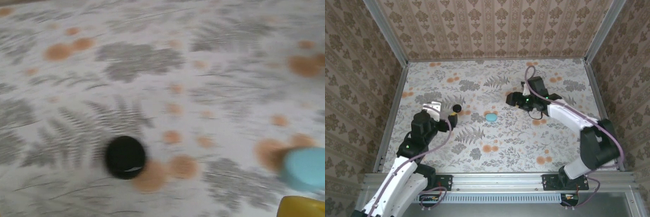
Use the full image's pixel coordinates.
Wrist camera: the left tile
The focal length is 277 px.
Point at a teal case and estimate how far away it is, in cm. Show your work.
Pixel: (313, 168)
Edges: (313, 147), (313, 191)
Apparent size = 191 - 147 = 44 px
Real size ≈ 4.6 cm
Distance from the camera = focal length * real size / apparent size = 277 * 4.6 / 44 = 29.0 cm
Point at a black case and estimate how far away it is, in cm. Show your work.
Pixel: (125, 156)
Edges: (125, 135), (125, 179)
Apparent size = 179 - 135 = 44 px
Real size ≈ 4.9 cm
Distance from the camera = focal length * real size / apparent size = 277 * 4.9 / 44 = 30.8 cm
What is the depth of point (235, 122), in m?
0.342
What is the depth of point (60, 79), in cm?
38.8
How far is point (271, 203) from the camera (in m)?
0.279
